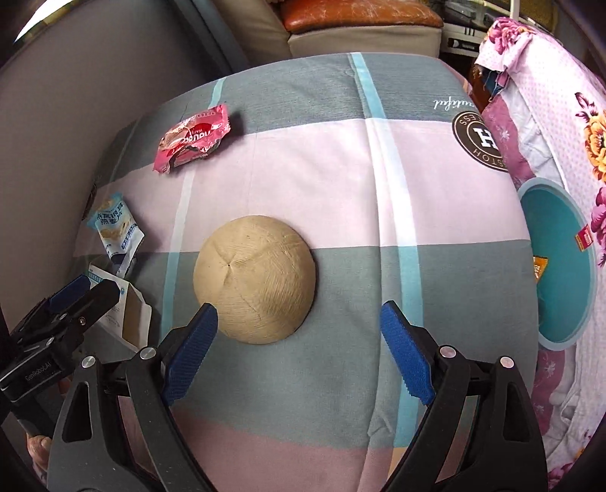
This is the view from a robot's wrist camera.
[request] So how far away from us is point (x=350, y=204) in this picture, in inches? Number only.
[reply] 7.1
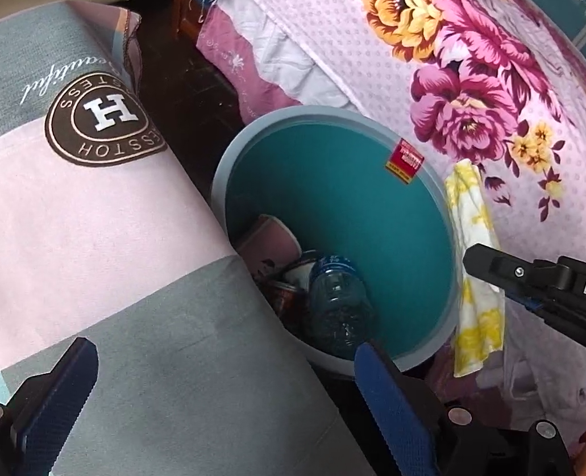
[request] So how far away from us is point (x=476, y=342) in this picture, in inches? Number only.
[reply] 6.7
